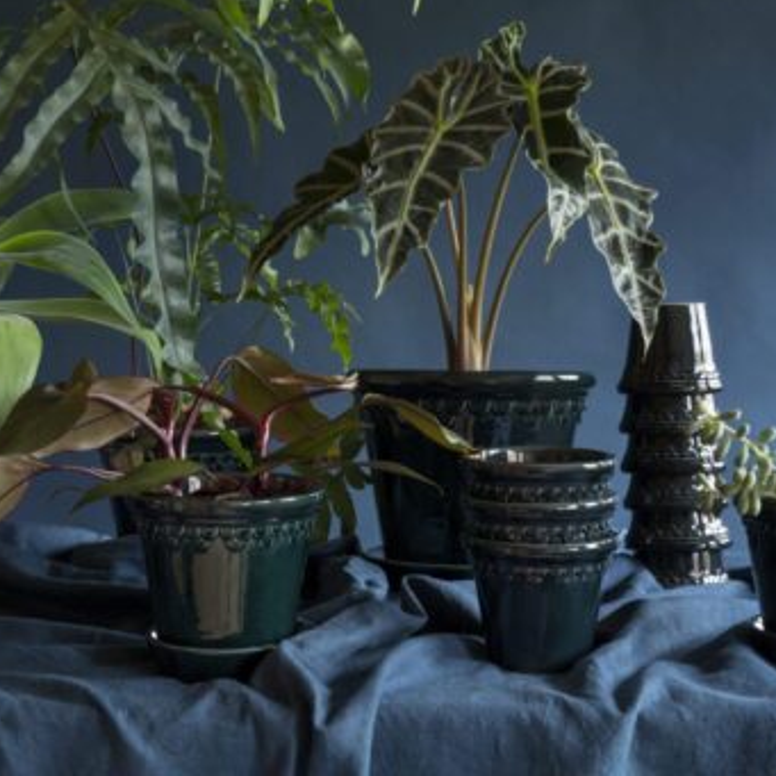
what depth is the dark green glazed ceramic pot at (476, 422) at
No need to be exact. -> 2.1 m.
The dark green glazed ceramic pot at (476, 422) less wide than 0.3 m? Reply YES or NO. -> YES.
What's the length of the vector from the potted plant at (176, 121) to the philodendron plant at (171, 428)? No need to be exact. -> 0.3 m.
